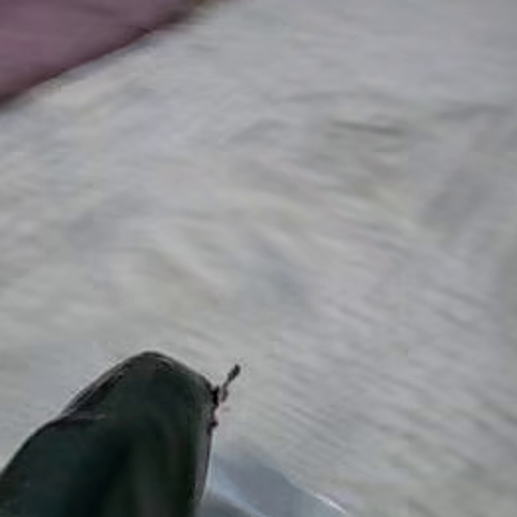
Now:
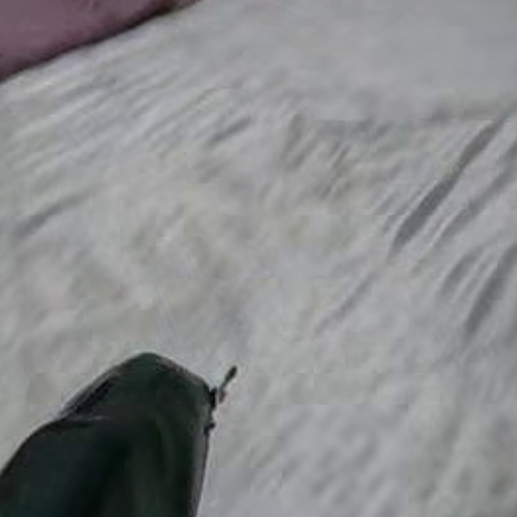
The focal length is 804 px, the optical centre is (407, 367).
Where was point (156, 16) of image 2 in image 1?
[167, 26]
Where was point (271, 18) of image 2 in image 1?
[279, 25]
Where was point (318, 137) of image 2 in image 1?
[341, 134]
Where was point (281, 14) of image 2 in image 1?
[288, 21]
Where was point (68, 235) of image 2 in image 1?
[124, 230]
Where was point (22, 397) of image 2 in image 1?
hidden
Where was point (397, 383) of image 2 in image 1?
[451, 351]
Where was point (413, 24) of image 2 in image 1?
[416, 28]
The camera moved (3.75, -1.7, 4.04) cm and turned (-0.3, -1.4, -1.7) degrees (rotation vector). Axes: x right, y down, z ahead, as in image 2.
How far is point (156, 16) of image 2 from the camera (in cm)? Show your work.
Same point in image 1: (167, 26)
Lens distortion: small
Corrected for the turn = (167, 26) rotated by (0.3, 1.4, 1.7) degrees = (198, 17)
Parallax in x = 198 - 156 = 42 px
Pixels from centre = 198 - 407 = -209 px
Depth = (focal length · move right - pixels from centre · move ahead) / parallax = (804 · 3.75 - (-209) · 4.04) / 42 = (3015 - (-844.36)) / 42 = 3859.36 / 42 = 91.9 cm
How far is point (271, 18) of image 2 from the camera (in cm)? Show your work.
Same point in image 1: (279, 25)
Lens distortion: small
Corrected for the turn = (279, 25) rotated by (0.3, 1.4, 1.7) degrees = (309, 18)
Parallax in x = 309 - 271 = 38 px
Pixels from centre = 309 - 407 = -98 px
Depth = (focal length · move right - pixels from centre · move ahead) / parallax = (804 · 3.75 - (-98) · 4.04) / 38 = (3015 - (-395.92)) / 38 = 3410.92 / 38 = 89.8 cm
